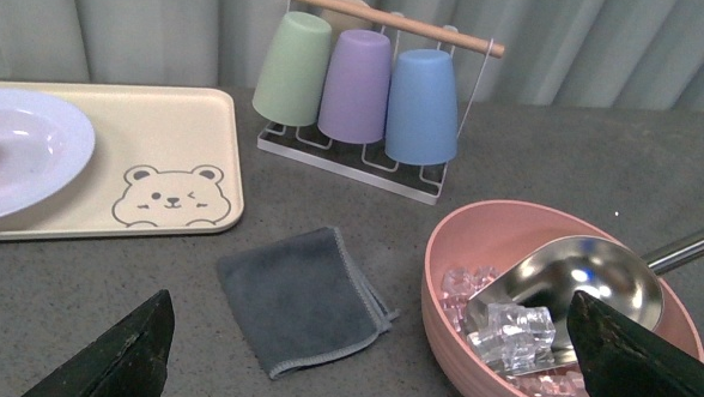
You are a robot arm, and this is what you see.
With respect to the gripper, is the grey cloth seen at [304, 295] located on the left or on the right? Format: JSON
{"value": "left"}
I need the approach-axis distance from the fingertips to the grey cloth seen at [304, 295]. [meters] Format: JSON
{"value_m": 0.243}
